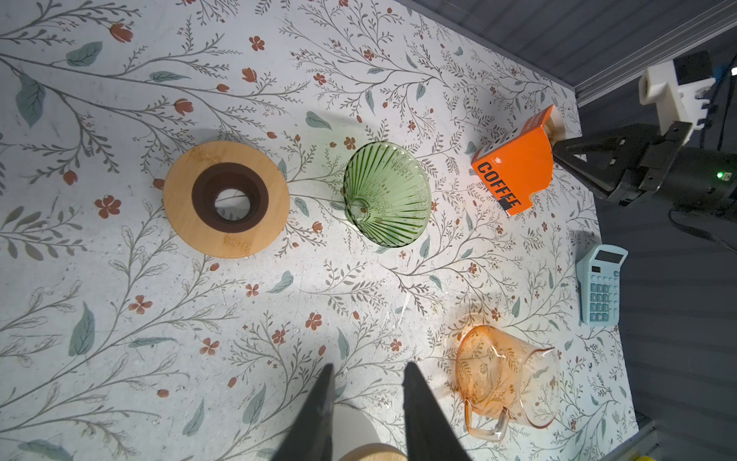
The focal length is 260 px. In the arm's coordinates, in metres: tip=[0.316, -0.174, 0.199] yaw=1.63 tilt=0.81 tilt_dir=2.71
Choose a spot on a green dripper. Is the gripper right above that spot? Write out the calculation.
Green dripper: at (386, 193)
Going straight down, the gripper lands at: (282, 328)
Gap right in the picture ≈ 0.098 m
Gap up in the picture ≈ 0.132 m
Picture right, in the arm's axes = (cos(yaw), sin(yaw)) = (cos(1.63), sin(1.63)) = (-0.059, 0.998)
Picture up, in the arm's axes = (-sin(yaw), cos(yaw)) = (-0.998, -0.059)
Move = gap right × picture right + gap up × picture up = 0.098 × (-0.059, 0.998) + 0.132 × (-0.998, -0.059) = (-0.138, 0.090) m
Goal = tip + move = (0.316, -0.174) + (-0.138, 0.090) = (0.178, -0.084) m
Distance to move = √((-0.138)² + 0.090²) = 0.165 m
Lined up (within 0.02 m)? 0.165 ≥ 0.02, so no
